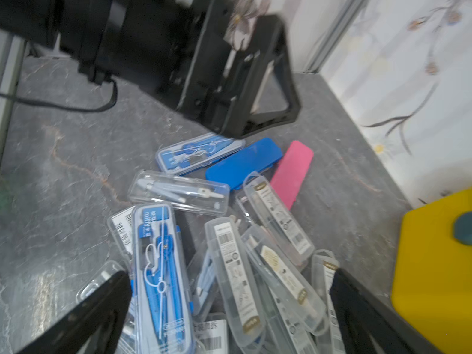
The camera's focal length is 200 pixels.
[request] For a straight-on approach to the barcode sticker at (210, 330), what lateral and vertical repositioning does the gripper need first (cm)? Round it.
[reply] left by 2 centimeters and down by 17 centimeters
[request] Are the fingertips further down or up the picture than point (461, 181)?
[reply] down
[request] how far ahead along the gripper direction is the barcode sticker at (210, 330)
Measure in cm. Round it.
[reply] 7 centimeters
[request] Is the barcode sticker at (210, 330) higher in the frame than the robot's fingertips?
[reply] no
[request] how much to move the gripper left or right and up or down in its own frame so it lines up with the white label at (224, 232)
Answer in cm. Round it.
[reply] left by 1 centimeter and down by 10 centimeters
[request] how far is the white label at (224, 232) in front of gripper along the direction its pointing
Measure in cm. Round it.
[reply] 14 centimeters
